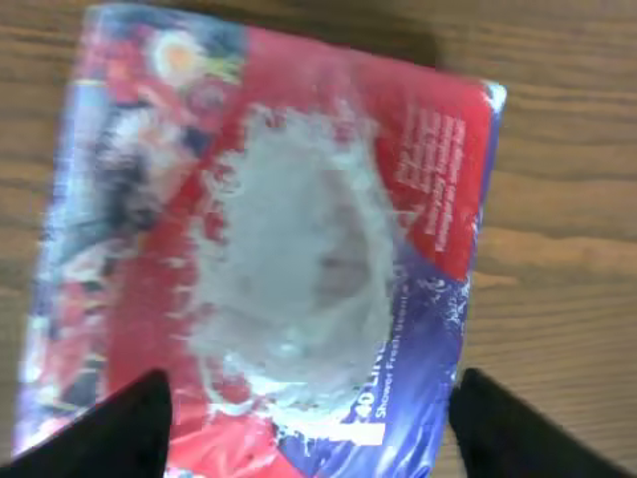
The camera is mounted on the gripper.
Prompt: What is the distance between the camera and the spot at pixel x=577, y=142, in mm?
Response: 193 millimetres

Prompt: Which has more distance from the camera: the spot at pixel x=588, y=252 or the packet seen at x=280, y=252?
Response: The spot at pixel x=588, y=252

Prompt: Can you tell how far the spot at pixel x=162, y=339 is from the camera, in mm?
Response: 105 millimetres

